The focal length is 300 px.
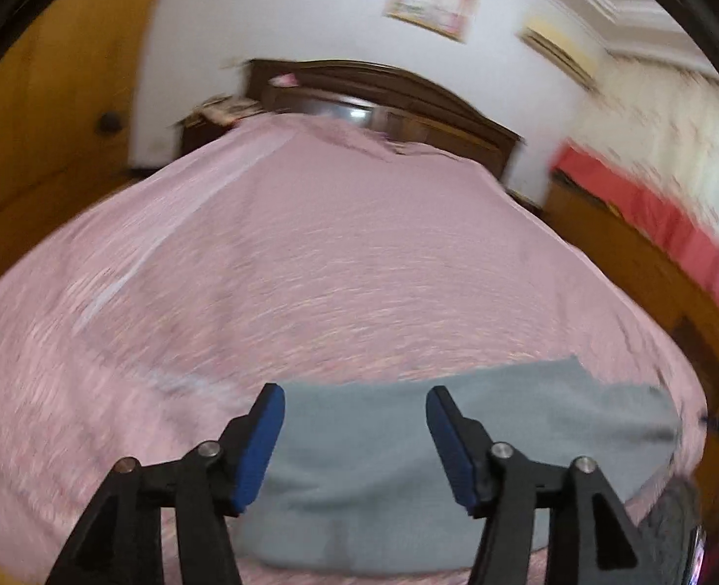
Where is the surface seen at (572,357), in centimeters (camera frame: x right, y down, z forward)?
(33.1, 9.5, 38.1)

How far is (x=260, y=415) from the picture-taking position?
0.289ft

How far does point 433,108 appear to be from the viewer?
203.2 centimetres

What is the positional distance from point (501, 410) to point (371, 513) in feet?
0.55

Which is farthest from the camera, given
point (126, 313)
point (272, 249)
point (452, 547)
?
point (272, 249)

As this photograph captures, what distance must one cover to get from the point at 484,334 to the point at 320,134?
1529 mm

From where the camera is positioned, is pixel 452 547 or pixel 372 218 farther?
pixel 372 218

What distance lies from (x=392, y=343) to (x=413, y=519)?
7.31 inches

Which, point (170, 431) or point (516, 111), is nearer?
point (170, 431)

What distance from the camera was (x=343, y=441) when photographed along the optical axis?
0.713ft

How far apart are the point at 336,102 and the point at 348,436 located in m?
2.28

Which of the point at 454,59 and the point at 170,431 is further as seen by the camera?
the point at 454,59

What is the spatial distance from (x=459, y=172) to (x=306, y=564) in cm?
196.9

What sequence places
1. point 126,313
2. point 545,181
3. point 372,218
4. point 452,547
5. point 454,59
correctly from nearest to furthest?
1. point 452,547
2. point 126,313
3. point 372,218
4. point 454,59
5. point 545,181

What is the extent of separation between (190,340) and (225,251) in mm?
180

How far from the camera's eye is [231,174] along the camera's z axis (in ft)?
2.25

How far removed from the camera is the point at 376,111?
6.552ft

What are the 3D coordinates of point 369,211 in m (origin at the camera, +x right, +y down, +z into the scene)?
(0.022, -0.180, 0.660)

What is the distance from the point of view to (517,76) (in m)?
1.93

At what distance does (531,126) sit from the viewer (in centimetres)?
221.3

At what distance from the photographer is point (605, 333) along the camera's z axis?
49.6 cm

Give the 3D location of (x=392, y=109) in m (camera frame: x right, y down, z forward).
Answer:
(0.255, -1.391, 2.002)

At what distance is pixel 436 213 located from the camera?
2.575 feet
